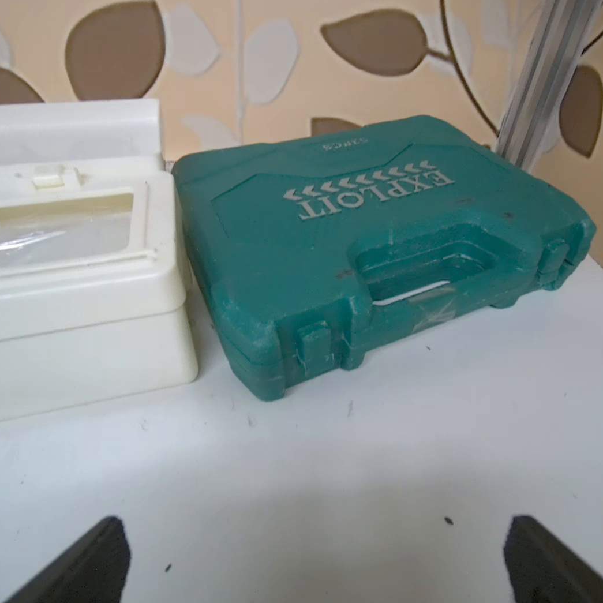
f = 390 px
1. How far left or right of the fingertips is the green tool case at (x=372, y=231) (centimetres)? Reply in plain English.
The TCP must translate sideways to align with the green tool case at (x=372, y=231), by 3.6 cm right.
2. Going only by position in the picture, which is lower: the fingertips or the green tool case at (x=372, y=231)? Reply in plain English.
In the picture, the fingertips appear lower than the green tool case at (x=372, y=231).
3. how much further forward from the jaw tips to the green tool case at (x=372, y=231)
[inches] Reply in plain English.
Along the gripper's pointing direction, the green tool case at (x=372, y=231) lies ahead of the fingertips by 6.6 in.
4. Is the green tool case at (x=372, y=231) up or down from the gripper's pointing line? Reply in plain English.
To aim directly at the green tool case at (x=372, y=231), the end effector must shift, in its own frame, up.
